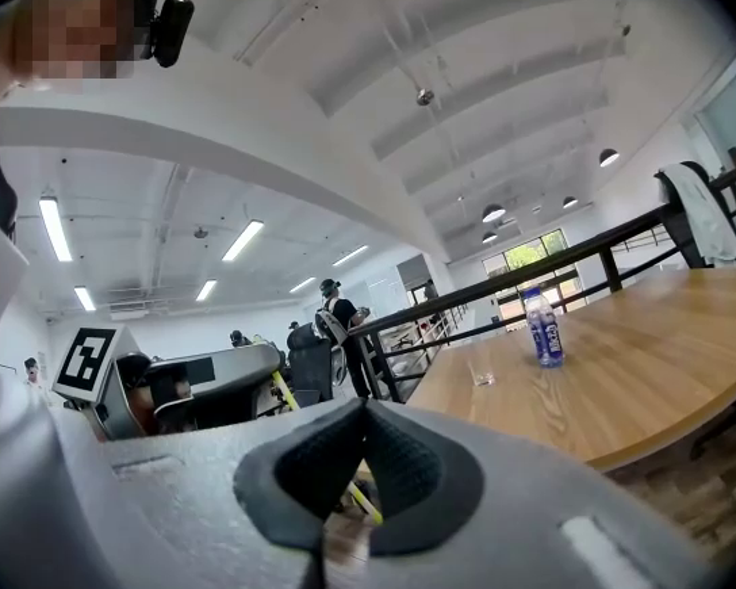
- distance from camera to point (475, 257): 282.4 inches
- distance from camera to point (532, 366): 19.5 inches
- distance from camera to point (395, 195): 145.8 inches
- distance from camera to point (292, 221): 179.0 inches
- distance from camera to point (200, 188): 99.1 inches
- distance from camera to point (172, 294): 177.3 inches
